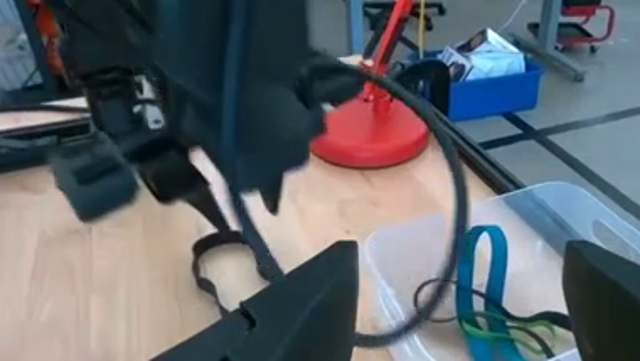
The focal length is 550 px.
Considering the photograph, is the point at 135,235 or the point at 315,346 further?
the point at 135,235

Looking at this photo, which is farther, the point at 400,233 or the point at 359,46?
the point at 359,46

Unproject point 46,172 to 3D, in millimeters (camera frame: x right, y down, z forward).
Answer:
(-303, -9, 666)

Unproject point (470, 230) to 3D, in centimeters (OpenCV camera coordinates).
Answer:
(12.0, 4.0, 42.1)

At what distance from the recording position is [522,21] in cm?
328.5

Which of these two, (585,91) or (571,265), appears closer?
(571,265)

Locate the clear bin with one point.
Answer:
(549, 220)

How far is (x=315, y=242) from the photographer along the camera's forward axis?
20.53 inches

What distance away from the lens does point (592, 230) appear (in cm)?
42.3

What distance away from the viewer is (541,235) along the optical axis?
1.539 ft

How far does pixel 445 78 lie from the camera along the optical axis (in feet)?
2.52

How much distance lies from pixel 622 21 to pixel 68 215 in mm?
3891

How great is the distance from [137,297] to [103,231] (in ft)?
0.36

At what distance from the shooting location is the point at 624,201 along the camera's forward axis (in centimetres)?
183.1

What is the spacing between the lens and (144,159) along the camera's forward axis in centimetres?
31.7

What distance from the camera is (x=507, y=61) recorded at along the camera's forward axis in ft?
7.89

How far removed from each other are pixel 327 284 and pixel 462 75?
2.39m

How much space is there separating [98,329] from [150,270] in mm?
69
